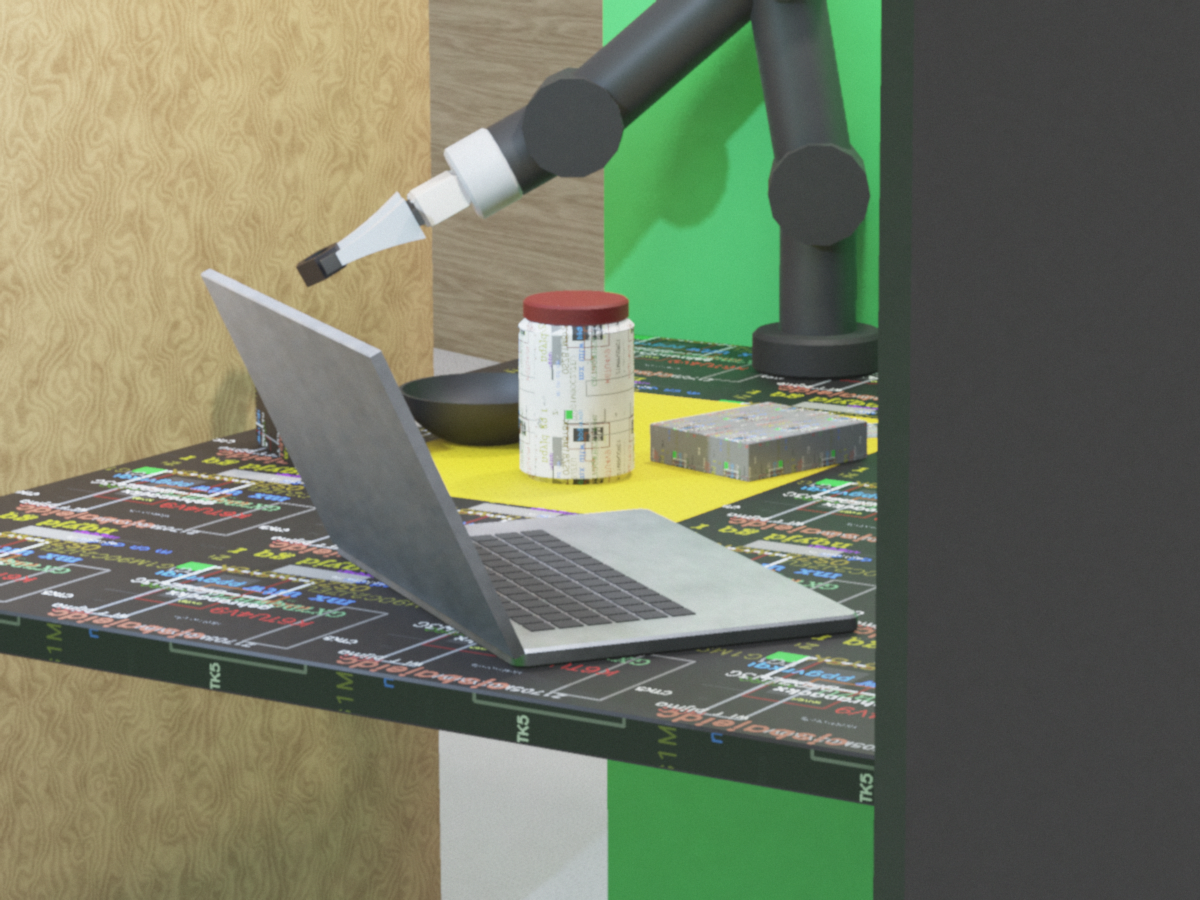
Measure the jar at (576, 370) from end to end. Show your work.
True span: about 14.6 cm
Opposite edges: (576, 290), (576, 484)
Span in the image = 484 - 290 = 194 px
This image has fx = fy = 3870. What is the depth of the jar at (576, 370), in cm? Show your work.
Distance = focal length * true span / span in the image = 3870 * 14.6 / 194 = 291.2 cm
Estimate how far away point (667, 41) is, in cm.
327.6
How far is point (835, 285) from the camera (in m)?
3.292
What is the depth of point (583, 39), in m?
6.749
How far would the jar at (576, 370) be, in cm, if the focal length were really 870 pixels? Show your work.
Distance = focal length * true span / span in the image = 870 * 14.6 / 194 = 65.5 cm
